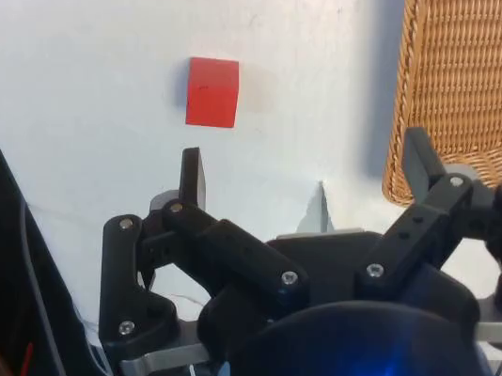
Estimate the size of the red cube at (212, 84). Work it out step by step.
Real size ≈ 6.6 cm
Opposite edges: (209, 125), (215, 59)
Size in pixels = √((215 - 209)² + (125 - 59)²) = 66 px
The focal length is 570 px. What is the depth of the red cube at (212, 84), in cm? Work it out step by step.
Distance from the camera = focal length · real size / size in pixels = 570 · 6.6 / 66 = 57.0 cm
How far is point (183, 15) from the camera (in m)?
0.554
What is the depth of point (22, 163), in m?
0.693
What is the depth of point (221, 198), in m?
0.729
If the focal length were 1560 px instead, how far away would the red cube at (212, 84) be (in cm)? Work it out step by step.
Distance from the camera = focal length · real size / size in pixels = 1560 · 6.6 / 66 = 156.0 cm
